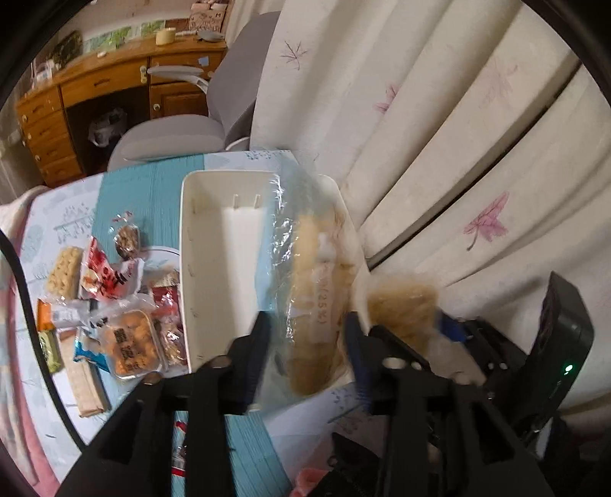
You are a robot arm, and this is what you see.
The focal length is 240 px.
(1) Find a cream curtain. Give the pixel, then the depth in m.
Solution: 439,153, 0.196 m
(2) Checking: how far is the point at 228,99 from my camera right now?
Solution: 0.550 m
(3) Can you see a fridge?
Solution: No
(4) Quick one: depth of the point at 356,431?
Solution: 0.292 m
